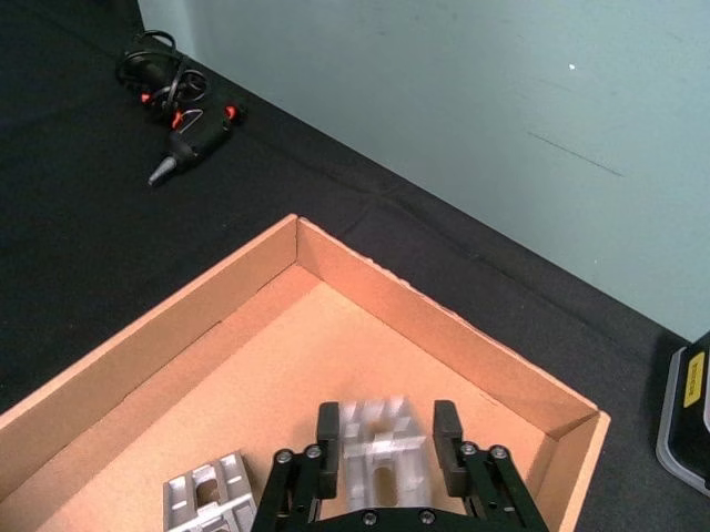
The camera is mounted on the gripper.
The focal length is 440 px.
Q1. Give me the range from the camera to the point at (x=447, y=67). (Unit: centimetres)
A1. 57.9

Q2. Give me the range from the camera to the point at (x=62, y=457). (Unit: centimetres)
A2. 19.7

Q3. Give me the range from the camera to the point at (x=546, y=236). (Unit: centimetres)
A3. 62.5

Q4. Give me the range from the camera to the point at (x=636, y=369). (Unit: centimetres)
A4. 27.5

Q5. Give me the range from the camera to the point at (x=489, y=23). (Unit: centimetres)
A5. 51.6

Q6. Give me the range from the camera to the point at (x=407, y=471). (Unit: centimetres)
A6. 14.7

